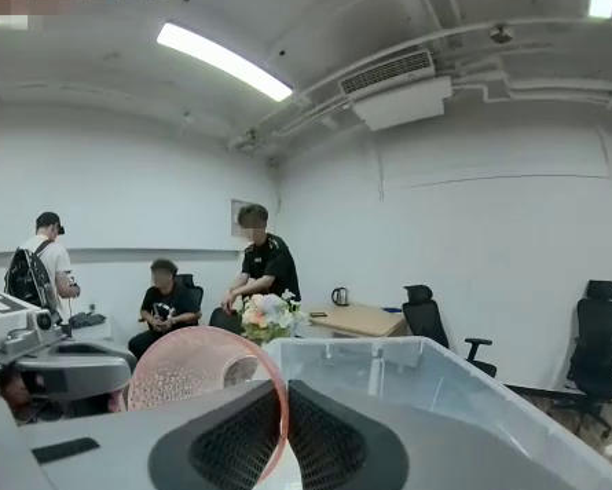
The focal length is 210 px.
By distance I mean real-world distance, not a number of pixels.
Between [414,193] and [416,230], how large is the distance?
422mm

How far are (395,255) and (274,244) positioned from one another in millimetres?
1499

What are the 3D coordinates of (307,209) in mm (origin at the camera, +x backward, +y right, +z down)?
(-3164, 23, -531)

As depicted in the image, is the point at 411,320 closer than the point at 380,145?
Yes

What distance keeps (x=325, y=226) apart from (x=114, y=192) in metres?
2.642

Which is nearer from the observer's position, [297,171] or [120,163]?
[120,163]

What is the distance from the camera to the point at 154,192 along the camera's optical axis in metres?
2.088

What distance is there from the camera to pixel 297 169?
3.326 metres

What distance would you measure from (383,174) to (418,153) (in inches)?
18.92

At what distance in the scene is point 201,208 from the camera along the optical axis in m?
2.542

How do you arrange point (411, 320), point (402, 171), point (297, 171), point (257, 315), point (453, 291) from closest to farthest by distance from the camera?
1. point (257, 315)
2. point (411, 320)
3. point (453, 291)
4. point (402, 171)
5. point (297, 171)

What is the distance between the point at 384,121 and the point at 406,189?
0.795m

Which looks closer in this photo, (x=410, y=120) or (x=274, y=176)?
(x=410, y=120)

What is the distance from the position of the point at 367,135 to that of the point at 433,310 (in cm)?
224.1

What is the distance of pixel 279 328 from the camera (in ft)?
1.983

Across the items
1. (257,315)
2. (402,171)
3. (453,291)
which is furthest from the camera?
(402,171)

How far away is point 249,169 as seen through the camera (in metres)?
3.171

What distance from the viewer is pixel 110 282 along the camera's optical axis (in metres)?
1.665

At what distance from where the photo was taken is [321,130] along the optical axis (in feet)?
9.793

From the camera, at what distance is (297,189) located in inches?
129.98

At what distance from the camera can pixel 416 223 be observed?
7.338 feet

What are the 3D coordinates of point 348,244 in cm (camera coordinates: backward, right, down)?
(-272.4, 55.8, -1.4)

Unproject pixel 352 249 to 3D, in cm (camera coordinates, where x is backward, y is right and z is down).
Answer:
(-268.2, 60.4, 5.6)
